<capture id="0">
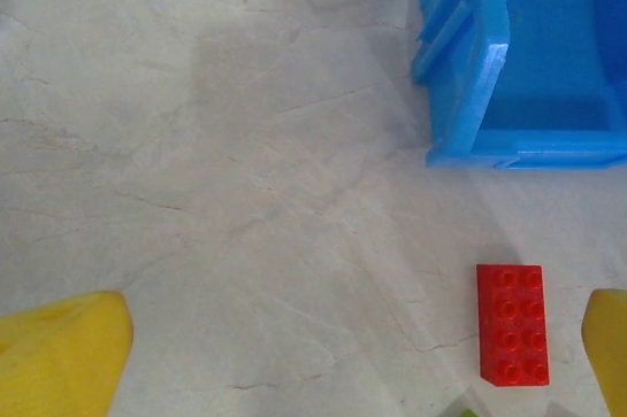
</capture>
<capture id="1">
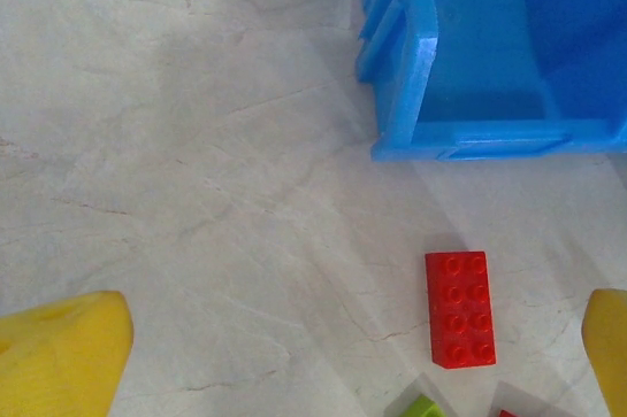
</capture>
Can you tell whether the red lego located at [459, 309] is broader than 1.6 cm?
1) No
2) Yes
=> 2)
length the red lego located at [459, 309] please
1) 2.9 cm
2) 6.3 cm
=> 2)
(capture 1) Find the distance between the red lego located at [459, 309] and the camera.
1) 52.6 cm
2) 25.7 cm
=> 2)
